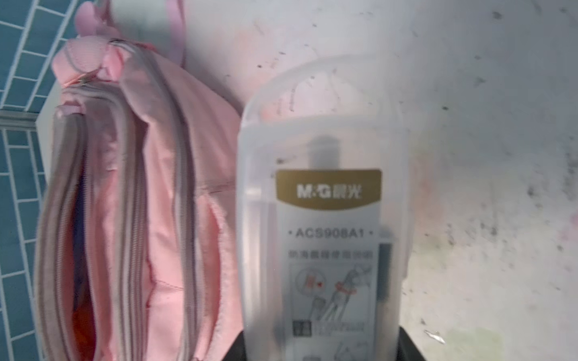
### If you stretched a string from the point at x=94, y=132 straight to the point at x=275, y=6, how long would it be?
~182 millimetres

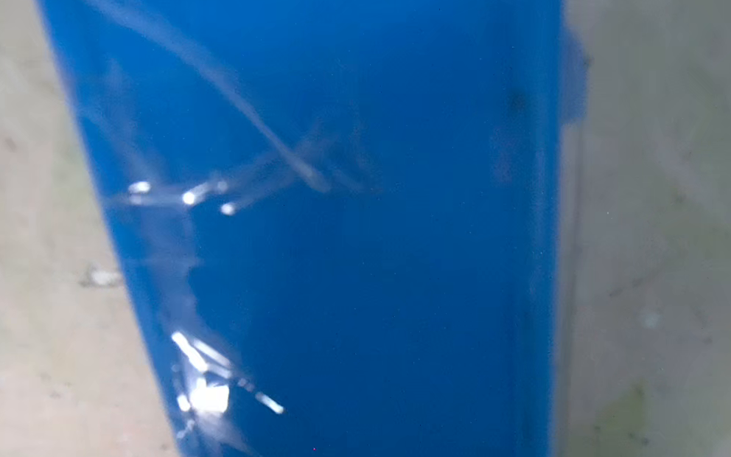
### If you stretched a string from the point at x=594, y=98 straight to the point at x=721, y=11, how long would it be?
~16 millimetres

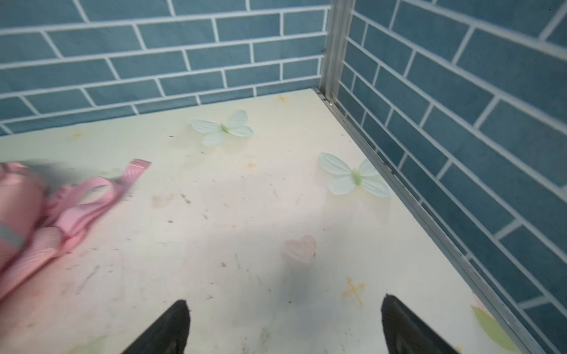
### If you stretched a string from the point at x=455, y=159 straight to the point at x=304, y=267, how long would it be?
~235 millimetres

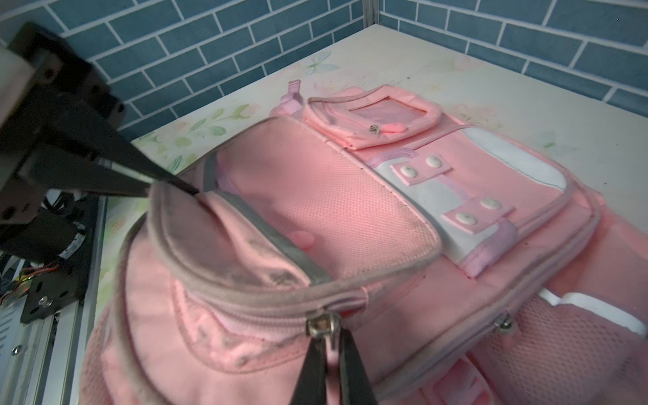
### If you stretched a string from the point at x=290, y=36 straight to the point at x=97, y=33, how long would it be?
~394 millimetres

